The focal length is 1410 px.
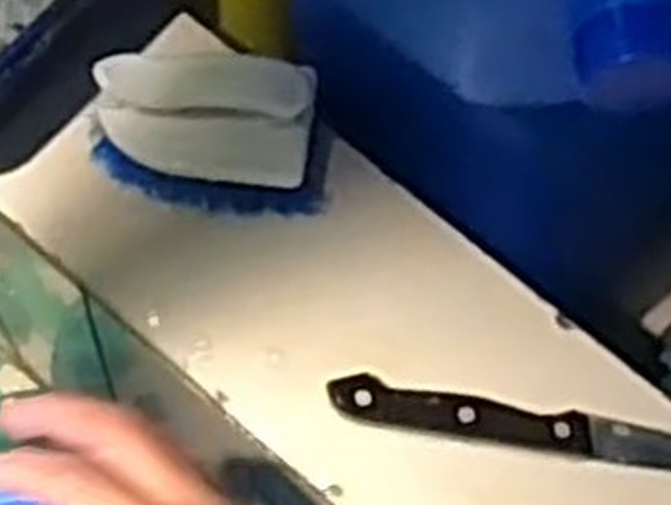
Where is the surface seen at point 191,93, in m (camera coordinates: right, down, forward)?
(-0.062, -0.068, 0.607)

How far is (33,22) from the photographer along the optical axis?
0.594 m

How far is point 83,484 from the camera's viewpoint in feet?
1.527

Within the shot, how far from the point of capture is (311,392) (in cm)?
62.0

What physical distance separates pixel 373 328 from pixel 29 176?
176mm

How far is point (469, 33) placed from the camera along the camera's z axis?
540 mm

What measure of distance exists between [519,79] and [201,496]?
195 millimetres

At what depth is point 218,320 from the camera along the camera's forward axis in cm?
63.9

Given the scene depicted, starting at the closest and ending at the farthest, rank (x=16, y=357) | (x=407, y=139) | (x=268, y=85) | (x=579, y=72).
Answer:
(x=579, y=72) → (x=268, y=85) → (x=407, y=139) → (x=16, y=357)

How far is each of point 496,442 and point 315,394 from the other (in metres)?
0.080

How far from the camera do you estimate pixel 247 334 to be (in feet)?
2.088

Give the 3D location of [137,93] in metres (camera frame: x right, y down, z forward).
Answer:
(-0.085, -0.069, 0.608)

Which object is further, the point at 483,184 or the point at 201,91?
the point at 483,184

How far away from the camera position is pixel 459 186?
79.8 cm

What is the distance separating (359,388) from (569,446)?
9.2cm

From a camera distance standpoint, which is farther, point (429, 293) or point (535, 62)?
point (429, 293)

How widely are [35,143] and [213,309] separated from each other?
116 millimetres

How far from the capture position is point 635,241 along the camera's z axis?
102.0 cm

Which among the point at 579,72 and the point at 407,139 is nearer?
the point at 579,72

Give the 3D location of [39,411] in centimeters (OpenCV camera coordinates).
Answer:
(-10.6, 5.7, 49.5)

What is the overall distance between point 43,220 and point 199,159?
80 millimetres

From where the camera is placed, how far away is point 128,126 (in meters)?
0.636

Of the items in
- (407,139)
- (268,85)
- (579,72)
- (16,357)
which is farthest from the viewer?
(16,357)
